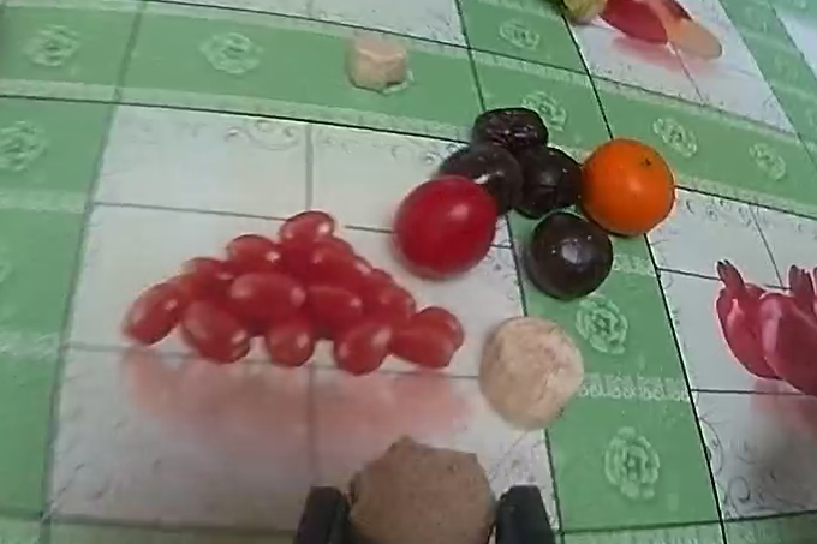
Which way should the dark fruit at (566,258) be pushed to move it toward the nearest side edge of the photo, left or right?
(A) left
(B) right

(B) right

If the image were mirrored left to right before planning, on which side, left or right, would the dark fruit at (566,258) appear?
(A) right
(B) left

(B) left

